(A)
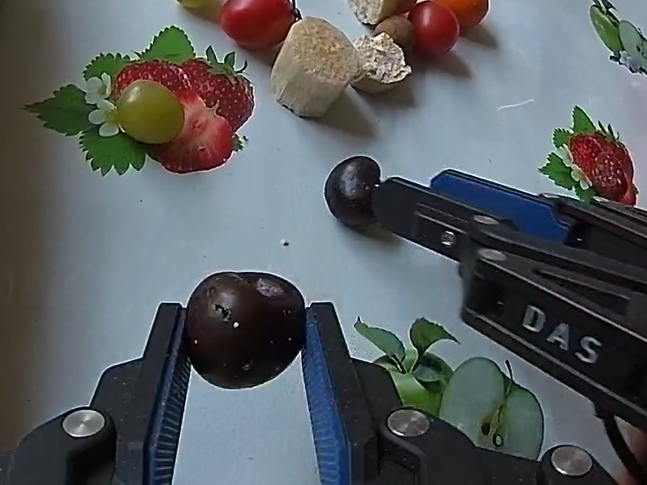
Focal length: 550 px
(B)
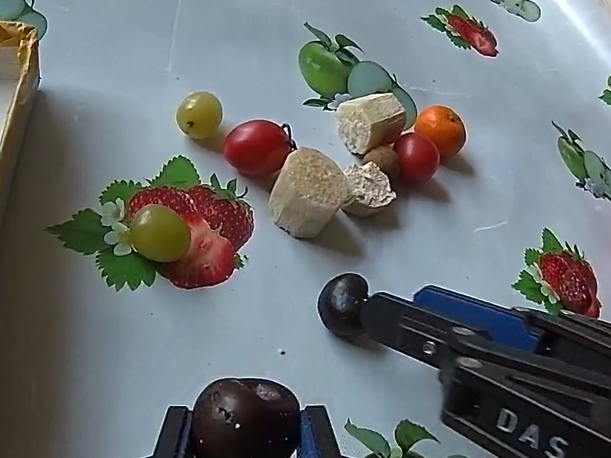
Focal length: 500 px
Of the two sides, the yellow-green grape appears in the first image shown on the left.
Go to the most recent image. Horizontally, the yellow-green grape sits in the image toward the left.
